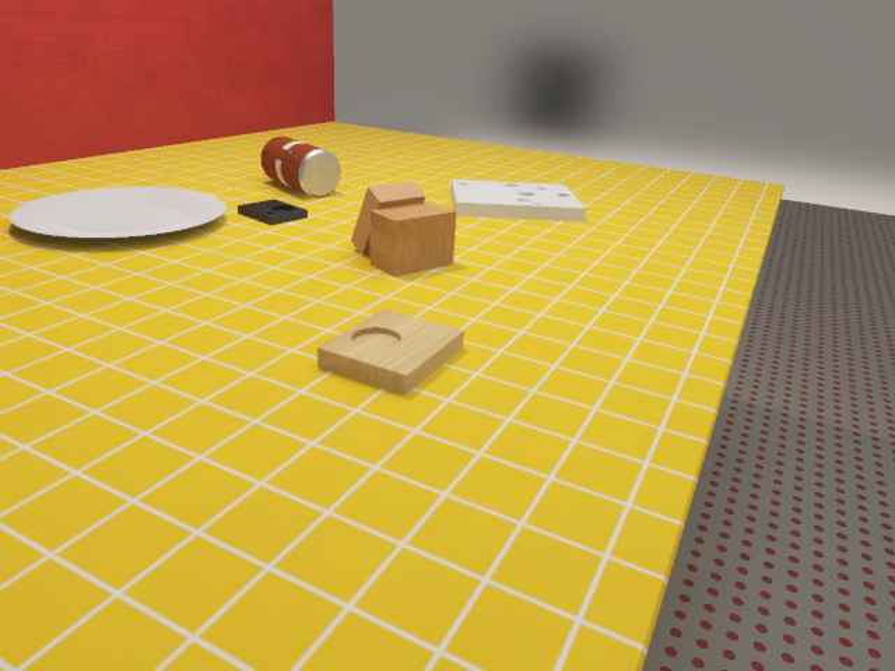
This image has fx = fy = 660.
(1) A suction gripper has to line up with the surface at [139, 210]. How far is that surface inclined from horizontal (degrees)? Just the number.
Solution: 1
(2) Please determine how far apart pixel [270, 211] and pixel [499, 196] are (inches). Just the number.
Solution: 12.1
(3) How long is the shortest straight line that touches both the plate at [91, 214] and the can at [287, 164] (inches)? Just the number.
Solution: 4.5
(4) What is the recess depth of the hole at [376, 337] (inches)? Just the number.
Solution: 0.2
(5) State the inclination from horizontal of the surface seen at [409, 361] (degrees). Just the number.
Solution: 1
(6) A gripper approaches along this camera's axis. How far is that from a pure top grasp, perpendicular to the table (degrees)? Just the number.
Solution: 65
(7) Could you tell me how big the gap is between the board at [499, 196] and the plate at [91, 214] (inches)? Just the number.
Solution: 11.3
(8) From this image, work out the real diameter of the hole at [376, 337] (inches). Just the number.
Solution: 1.5
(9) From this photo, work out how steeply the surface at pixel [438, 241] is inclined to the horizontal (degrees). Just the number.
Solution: 90
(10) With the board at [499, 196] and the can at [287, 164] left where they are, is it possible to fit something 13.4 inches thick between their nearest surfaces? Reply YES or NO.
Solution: NO
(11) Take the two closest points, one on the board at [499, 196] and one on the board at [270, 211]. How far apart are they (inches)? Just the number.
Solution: 7.5
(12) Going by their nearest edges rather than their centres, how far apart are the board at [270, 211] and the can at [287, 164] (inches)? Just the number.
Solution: 2.0
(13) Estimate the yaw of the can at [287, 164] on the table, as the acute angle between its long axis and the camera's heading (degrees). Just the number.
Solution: 41
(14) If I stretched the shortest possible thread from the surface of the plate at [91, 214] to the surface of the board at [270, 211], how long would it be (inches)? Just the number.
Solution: 0.6
